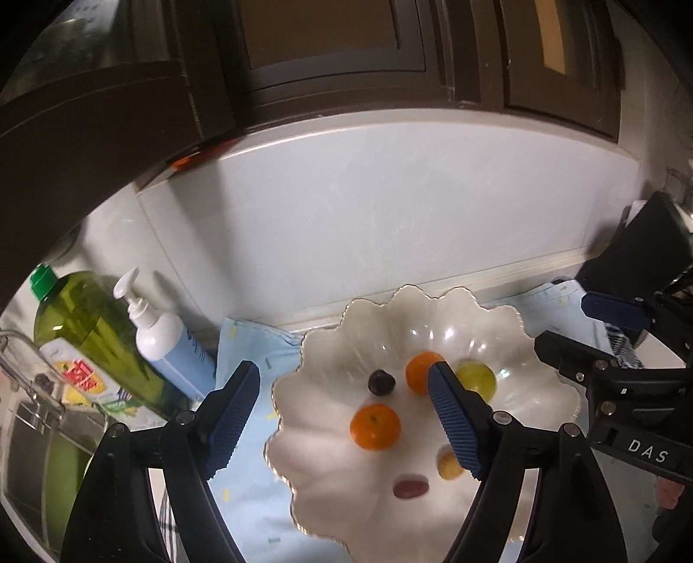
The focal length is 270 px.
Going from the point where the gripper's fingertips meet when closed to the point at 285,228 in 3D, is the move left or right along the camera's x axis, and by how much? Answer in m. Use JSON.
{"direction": "left", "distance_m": 0.053}

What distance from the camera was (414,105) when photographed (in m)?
0.233

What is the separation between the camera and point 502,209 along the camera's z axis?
25.4 centimetres

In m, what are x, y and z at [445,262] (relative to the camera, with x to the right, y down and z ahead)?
(0.120, -0.038, 0.294)

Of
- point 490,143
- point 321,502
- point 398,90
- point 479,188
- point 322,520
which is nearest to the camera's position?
point 322,520

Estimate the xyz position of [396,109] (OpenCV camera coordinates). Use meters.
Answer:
(0.053, -0.186, 0.217)

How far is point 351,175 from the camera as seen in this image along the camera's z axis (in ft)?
0.692

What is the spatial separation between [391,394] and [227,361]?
19.0 centimetres

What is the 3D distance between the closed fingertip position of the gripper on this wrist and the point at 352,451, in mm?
150

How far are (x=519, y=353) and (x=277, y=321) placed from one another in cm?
27.8

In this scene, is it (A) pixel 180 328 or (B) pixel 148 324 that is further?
(A) pixel 180 328

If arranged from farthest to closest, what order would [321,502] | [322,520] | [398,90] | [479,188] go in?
[398,90] → [479,188] → [321,502] → [322,520]

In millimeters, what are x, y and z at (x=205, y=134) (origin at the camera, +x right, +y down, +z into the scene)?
(-103, -119, 153)

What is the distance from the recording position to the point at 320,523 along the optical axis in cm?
14.2

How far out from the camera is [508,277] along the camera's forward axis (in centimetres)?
31.7

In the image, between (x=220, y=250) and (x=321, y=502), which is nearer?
(x=321, y=502)

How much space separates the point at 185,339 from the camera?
239 mm

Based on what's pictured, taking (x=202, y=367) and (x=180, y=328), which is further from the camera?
(x=202, y=367)

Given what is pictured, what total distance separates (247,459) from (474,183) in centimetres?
37.2

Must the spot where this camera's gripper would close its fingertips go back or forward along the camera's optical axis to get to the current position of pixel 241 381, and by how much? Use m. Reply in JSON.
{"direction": "back", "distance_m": 0.037}

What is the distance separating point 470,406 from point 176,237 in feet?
0.861

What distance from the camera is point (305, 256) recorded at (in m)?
0.259

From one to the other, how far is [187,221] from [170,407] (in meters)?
0.221

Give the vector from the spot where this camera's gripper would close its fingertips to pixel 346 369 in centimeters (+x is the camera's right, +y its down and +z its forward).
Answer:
(0.4, 4.5, 14.6)

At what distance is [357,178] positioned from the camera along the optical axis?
8.38 inches

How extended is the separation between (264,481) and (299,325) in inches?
7.32

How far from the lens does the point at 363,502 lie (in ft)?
0.588
